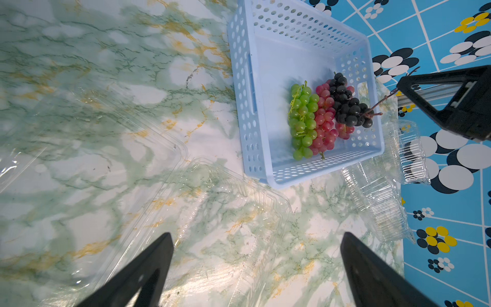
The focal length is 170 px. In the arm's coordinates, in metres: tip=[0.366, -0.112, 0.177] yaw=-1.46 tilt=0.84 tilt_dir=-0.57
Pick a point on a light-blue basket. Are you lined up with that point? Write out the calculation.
Light-blue basket: at (290, 45)
Going straight down, the gripper lands at: (182, 201)
Gap right in the picture ≈ 0.197 m
Gap up in the picture ≈ 0.286 m
Picture right, in the arm's axes = (cos(yaw), sin(yaw)) = (cos(-1.46), sin(-1.46)) = (0.111, -0.994)
Picture up, in the arm's axes = (-sin(yaw), cos(yaw)) = (0.994, 0.111)
Move = gap right × picture right + gap up × picture up = 0.197 × (0.111, -0.994) + 0.286 × (0.994, 0.111) = (0.306, -0.164) m
Target = tip + move = (0.366, -0.112) + (0.306, -0.164) = (0.672, -0.276) m
Length of the move = √(0.306² + (-0.164)²) = 0.347 m
Lined up (within 0.02 m)? 0.347 ≥ 0.02, so no
